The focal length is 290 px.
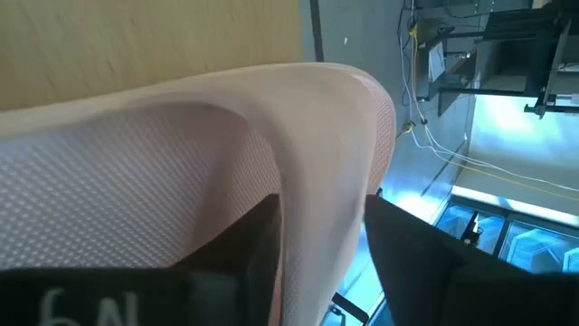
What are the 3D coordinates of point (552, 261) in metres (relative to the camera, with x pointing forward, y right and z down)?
(3.329, 3.014, 1.127)

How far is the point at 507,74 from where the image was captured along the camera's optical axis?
3.903 meters

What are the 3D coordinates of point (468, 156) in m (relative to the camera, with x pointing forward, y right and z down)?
(4.136, 2.539, -0.095)

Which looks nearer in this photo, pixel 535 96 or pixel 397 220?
pixel 397 220

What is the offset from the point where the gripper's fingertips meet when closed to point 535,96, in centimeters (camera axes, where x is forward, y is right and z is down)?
(233.3, 205.8, -57.8)

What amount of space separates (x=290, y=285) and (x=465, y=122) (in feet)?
15.390

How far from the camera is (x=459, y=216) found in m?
4.015

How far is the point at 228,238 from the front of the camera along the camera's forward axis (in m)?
0.070

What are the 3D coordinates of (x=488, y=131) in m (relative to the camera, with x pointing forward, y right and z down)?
(3.834, 2.633, -0.411)

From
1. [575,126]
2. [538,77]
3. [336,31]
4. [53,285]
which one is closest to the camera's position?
[53,285]

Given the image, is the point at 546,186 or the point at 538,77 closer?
the point at 538,77

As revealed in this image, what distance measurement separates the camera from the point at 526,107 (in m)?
2.282

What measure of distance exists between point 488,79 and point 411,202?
2220 mm

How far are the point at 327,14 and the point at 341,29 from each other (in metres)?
0.157

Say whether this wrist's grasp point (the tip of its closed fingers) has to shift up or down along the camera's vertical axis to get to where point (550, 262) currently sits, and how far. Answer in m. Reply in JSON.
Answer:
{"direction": "down", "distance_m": 1.118}

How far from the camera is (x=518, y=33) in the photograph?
2359mm

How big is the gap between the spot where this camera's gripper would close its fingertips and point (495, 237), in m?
4.536

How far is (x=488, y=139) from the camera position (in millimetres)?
3887

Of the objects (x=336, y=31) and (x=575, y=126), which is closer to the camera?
(x=336, y=31)

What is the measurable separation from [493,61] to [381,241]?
4.930 metres

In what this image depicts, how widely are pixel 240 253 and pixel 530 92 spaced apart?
321.4 cm

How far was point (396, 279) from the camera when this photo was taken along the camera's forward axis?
0.263ft

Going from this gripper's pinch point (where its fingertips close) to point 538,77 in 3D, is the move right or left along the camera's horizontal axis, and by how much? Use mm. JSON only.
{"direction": "right", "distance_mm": 2015}

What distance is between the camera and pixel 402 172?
2.923 meters

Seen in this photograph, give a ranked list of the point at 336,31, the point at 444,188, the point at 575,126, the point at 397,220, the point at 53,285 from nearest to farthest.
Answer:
the point at 53,285, the point at 397,220, the point at 336,31, the point at 575,126, the point at 444,188

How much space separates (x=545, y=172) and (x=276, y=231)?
4728 millimetres

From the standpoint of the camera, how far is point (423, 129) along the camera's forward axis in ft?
10.122
